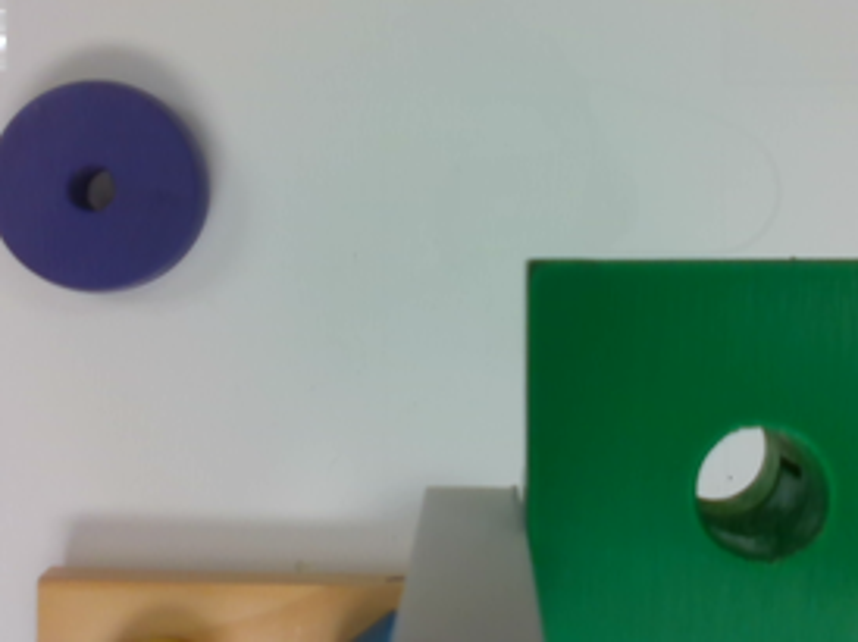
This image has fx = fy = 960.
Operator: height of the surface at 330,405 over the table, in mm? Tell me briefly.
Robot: Its height is 0 millimetres.
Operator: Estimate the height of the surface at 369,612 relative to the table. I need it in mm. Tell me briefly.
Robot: It's 19 millimetres up.
